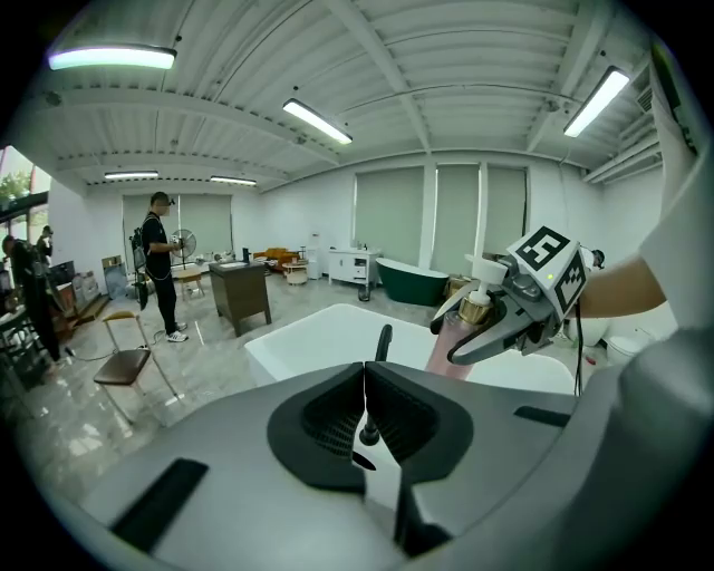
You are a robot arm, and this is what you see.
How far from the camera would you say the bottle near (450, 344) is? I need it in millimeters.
177 millimeters
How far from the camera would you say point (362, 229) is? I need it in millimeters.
3673 millimeters
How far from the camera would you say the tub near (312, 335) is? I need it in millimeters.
1001 millimeters
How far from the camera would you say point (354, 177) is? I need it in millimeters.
3393 millimeters
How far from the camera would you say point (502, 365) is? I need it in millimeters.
625 millimeters
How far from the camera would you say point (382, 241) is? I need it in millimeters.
3514 millimeters
